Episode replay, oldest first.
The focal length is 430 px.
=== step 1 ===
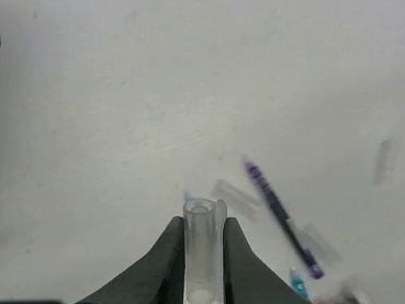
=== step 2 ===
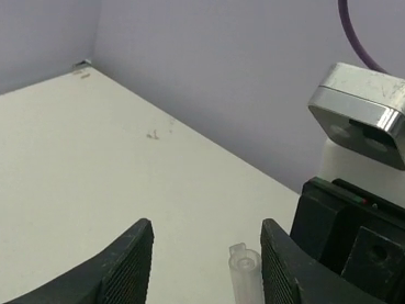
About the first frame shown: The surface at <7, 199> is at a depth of 314 millimeters.
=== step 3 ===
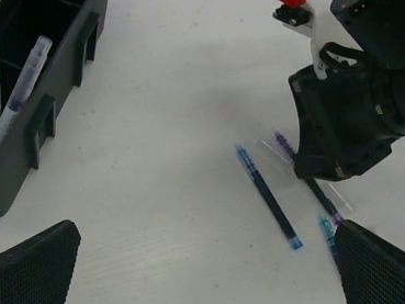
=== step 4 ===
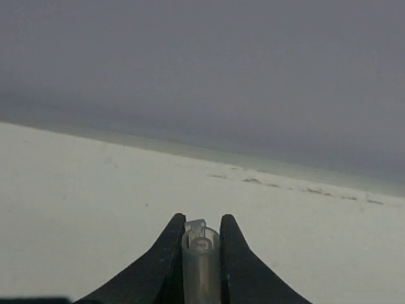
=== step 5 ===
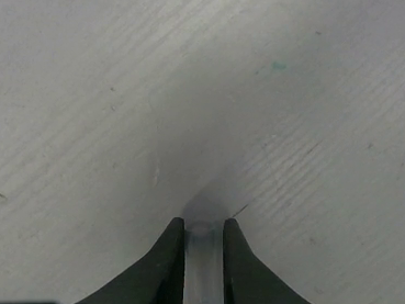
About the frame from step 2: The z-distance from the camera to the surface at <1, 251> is 564 millimeters.
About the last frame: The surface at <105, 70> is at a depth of 139 millimeters.
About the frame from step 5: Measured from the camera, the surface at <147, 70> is 139 millimeters away.
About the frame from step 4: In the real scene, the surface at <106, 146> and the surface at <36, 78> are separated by 108 millimeters, point to point.
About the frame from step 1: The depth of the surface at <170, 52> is 352 millimeters.
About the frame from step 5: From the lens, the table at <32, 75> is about 139 millimeters away.
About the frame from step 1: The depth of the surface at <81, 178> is 326 millimeters.
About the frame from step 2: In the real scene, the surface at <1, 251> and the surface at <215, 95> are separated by 531 millimeters, point to point.
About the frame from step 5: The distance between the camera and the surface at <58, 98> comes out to 140 millimeters.
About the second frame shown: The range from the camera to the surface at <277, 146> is 898 millimeters.
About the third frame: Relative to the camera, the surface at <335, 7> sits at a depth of 262 millimeters.
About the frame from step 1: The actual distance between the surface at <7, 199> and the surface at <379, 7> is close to 361 millimeters.
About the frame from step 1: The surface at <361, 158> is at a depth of 376 millimeters.
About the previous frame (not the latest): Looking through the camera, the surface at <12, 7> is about 426 millimeters away.
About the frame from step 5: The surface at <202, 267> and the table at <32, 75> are 85 millimeters apart.
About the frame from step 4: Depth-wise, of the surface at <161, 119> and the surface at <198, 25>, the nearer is the surface at <198, 25>.
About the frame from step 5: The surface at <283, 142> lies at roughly 142 millimeters from the camera.
